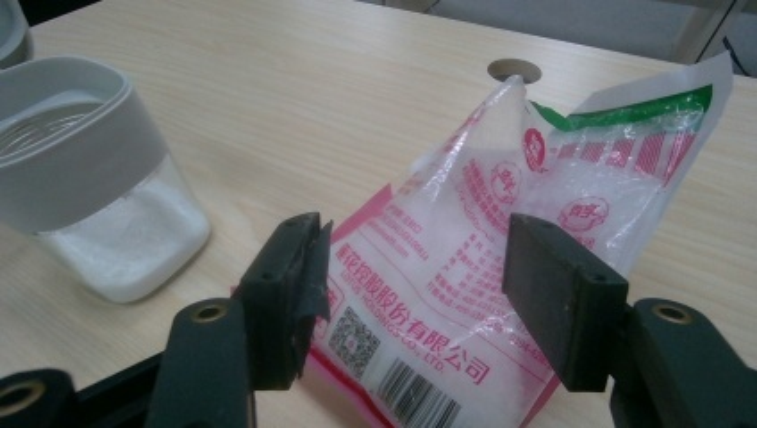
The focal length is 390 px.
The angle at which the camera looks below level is 49°.
